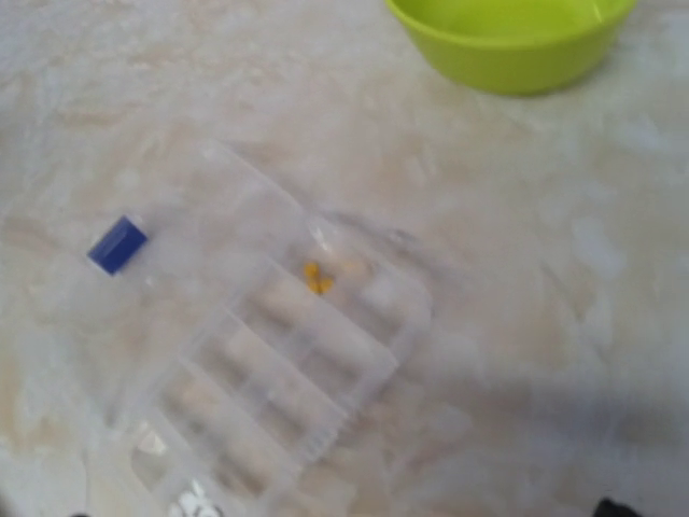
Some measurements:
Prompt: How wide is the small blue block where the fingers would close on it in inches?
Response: 0.9

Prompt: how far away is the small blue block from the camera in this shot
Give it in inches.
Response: 9.3

